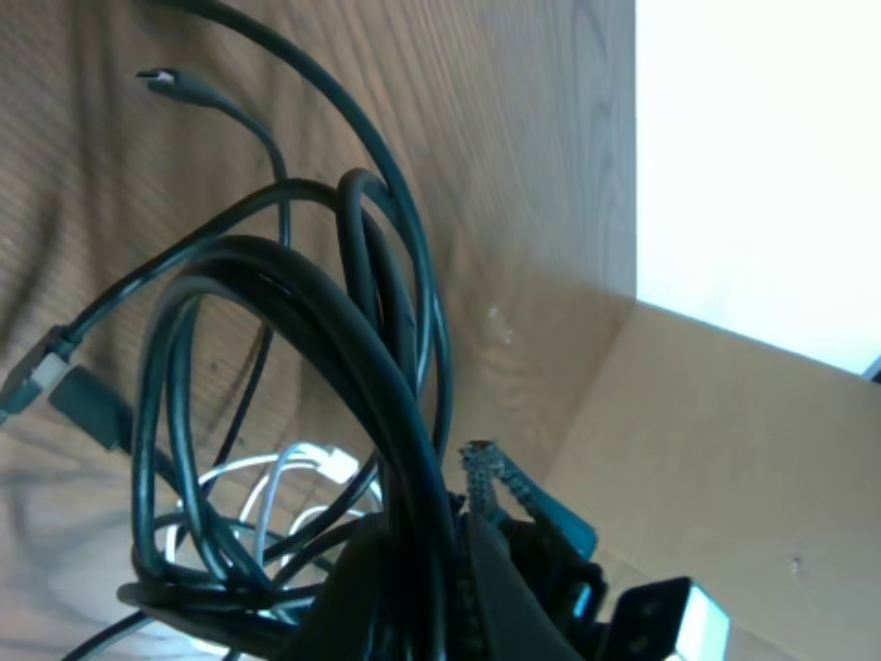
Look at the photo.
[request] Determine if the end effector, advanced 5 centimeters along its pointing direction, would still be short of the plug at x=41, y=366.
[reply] Yes.
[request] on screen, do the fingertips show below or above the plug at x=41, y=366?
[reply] Below.
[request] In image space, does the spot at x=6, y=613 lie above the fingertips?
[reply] No.
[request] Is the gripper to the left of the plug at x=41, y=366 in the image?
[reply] No.
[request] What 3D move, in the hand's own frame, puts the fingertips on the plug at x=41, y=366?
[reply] Left 13.3 centimeters, then down 3.0 centimeters, then forward 10.9 centimeters.
